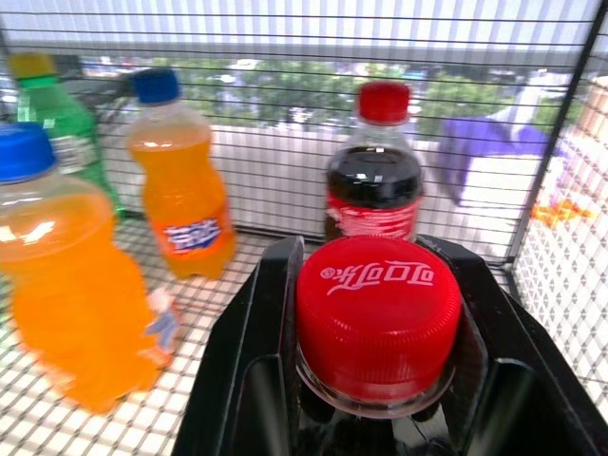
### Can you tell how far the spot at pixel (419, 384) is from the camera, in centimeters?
6.5 centimeters

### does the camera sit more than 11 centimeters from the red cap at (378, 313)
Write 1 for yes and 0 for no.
0

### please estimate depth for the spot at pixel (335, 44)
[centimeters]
30.3 centimeters

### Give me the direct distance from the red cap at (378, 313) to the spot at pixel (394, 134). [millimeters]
179 millimeters

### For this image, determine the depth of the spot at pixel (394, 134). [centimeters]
22.3 centimeters

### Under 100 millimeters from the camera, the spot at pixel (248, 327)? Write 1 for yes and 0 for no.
1

